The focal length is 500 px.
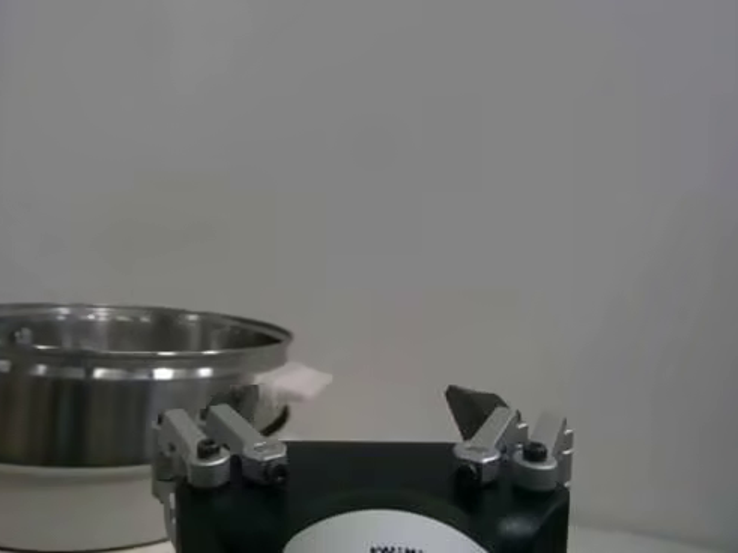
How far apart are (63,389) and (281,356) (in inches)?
6.37

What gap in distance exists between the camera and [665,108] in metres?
0.615

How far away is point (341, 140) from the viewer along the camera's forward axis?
2.288 feet

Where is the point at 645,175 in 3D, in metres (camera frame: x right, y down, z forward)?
(0.328, -0.121, 0.619)

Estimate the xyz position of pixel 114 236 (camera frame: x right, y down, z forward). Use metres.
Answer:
(-0.408, -0.064, 0.770)

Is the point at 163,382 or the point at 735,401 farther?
the point at 735,401

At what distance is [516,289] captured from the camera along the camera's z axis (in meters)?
0.647

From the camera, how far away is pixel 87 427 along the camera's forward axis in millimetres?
300

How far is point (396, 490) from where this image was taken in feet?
0.470

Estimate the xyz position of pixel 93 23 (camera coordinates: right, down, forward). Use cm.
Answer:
(-45.4, -41.7, 78.8)

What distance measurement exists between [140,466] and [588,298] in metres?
0.533

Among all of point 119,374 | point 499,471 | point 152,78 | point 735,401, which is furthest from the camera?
point 152,78

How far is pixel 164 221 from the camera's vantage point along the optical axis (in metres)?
0.752

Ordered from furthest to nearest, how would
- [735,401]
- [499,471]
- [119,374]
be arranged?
[735,401]
[119,374]
[499,471]

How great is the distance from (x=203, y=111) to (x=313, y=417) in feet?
1.584

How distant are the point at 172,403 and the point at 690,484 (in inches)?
23.87

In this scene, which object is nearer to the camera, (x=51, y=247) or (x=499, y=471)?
(x=499, y=471)

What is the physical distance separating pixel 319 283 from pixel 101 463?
0.423 metres

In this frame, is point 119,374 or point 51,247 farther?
point 51,247

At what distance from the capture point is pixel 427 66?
67.6cm

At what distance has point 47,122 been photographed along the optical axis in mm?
803

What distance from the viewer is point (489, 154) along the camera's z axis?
65.5 cm

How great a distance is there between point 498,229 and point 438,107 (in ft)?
0.590
